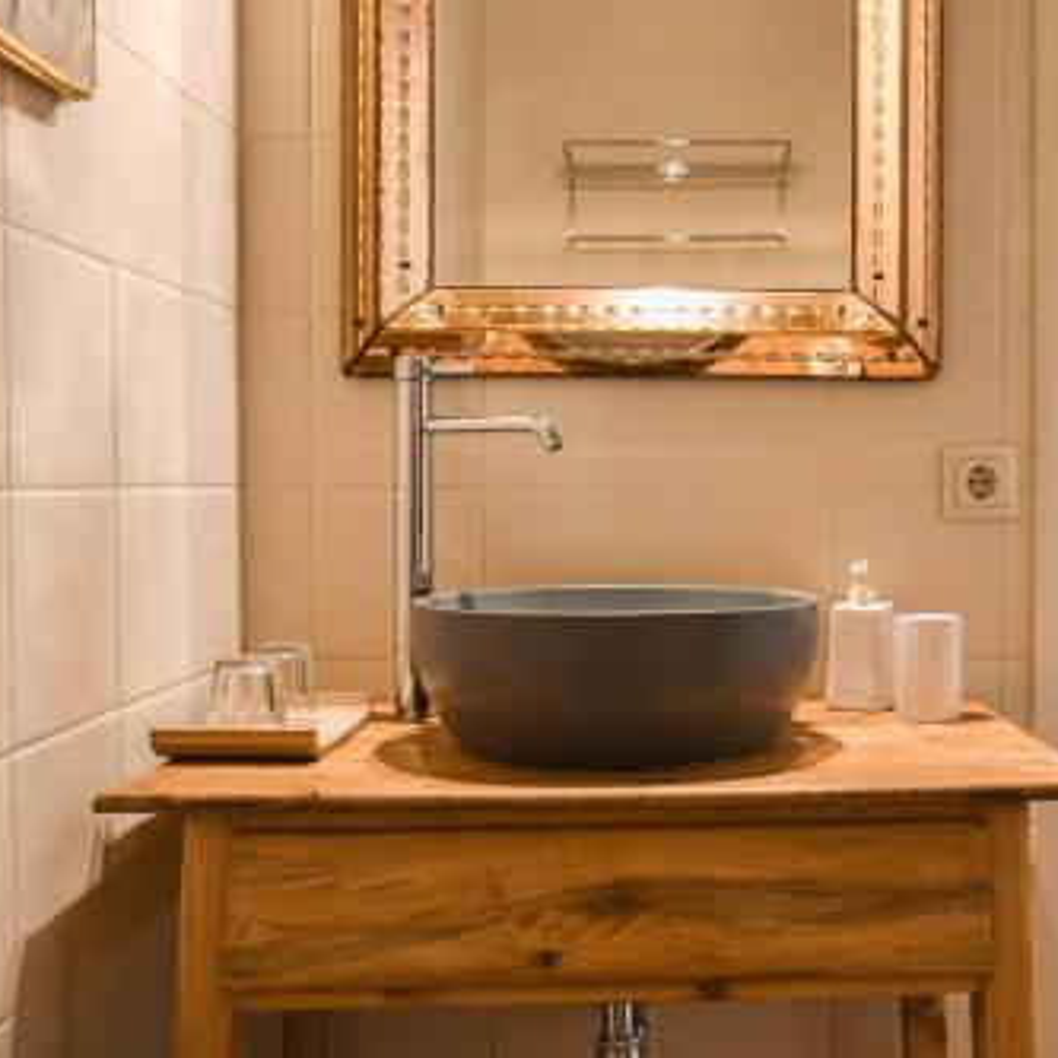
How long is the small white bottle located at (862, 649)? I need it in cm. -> Around 15.9 cm, longest side.
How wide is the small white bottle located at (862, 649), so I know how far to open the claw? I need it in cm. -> I'd estimate 6.8 cm.
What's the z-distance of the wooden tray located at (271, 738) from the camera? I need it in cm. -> Somewhere near 200.0 cm.
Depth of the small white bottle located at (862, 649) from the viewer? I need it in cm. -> That's 221.0 cm.
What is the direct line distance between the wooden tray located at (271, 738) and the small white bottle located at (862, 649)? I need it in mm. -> About 622 mm apart.
